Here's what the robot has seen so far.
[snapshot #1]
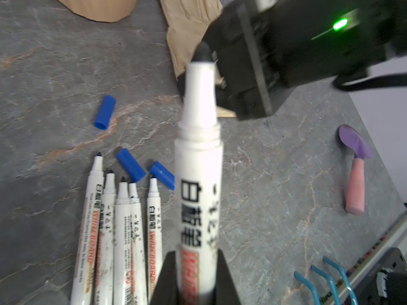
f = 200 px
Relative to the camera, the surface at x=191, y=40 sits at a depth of 12.2 in.
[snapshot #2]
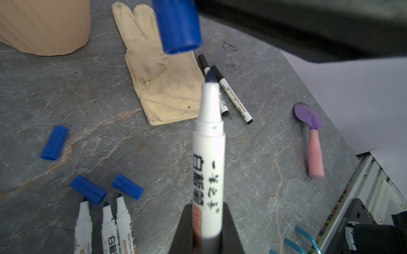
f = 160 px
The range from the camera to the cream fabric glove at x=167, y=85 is 10.5 in.
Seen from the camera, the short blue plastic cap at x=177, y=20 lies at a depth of 1.8 in.
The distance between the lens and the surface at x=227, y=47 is 15.8 in.
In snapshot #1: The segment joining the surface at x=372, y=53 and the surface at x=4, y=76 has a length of 11.2 in.
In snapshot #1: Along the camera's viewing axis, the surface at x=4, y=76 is 7.2 in out.
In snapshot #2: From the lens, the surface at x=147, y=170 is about 8.0 in away.
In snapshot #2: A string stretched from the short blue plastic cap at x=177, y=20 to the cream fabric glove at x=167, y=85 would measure 9.1 in.
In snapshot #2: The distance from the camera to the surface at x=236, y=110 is 12.5 in.
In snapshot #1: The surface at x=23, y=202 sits 6.4 in from the camera.
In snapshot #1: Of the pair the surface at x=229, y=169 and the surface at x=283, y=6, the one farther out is the surface at x=229, y=169.
